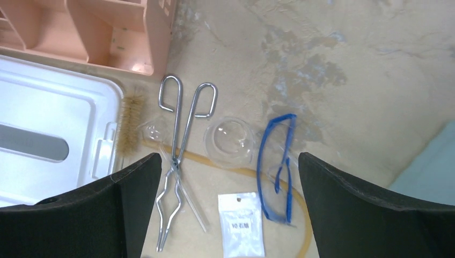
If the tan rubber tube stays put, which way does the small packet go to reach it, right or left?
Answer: Left.
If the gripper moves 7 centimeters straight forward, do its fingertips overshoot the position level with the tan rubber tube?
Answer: Nope.
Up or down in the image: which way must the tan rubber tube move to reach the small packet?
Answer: Down.
